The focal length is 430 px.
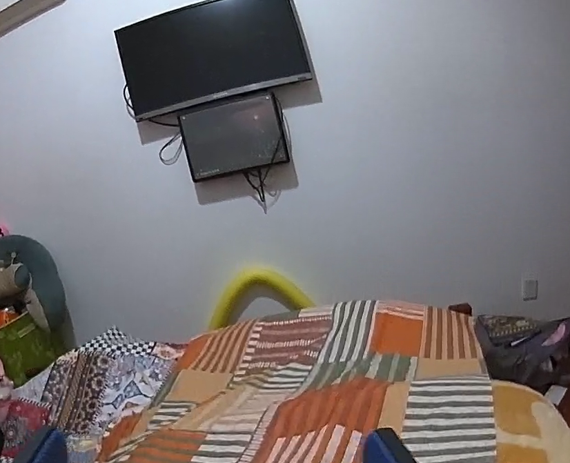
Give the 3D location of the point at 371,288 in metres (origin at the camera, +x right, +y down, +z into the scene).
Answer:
(0.367, 0.227, 1.770)

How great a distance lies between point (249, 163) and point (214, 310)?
64.5 centimetres

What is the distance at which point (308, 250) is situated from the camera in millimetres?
1757

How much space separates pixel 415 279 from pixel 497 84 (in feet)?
3.101

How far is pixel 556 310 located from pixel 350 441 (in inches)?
70.63

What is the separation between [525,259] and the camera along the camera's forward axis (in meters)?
1.731

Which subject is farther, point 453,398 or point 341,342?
point 341,342

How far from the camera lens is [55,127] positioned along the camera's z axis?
170.5 cm

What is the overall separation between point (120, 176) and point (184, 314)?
26.27 inches

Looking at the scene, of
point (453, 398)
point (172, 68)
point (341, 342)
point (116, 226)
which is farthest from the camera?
point (116, 226)

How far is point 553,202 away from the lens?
1.687m

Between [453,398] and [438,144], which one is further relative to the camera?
[438,144]

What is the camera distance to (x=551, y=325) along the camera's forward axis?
1413 mm

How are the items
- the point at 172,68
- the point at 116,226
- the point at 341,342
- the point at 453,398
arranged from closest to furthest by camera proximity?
the point at 453,398 → the point at 341,342 → the point at 172,68 → the point at 116,226

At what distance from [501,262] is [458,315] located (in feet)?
3.188

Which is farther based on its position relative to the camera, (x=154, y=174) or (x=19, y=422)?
(x=154, y=174)

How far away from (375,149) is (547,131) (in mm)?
842

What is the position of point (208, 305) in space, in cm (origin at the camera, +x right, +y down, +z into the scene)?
(-33.1, 31.7, 180.1)

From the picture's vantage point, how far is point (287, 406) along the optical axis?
61.1 cm

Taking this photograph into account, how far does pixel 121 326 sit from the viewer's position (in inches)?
71.86

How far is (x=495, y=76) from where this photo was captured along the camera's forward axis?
161.7cm

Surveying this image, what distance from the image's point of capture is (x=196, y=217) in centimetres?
174.9

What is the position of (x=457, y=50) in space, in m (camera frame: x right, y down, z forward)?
(0.746, -0.796, 1.610)
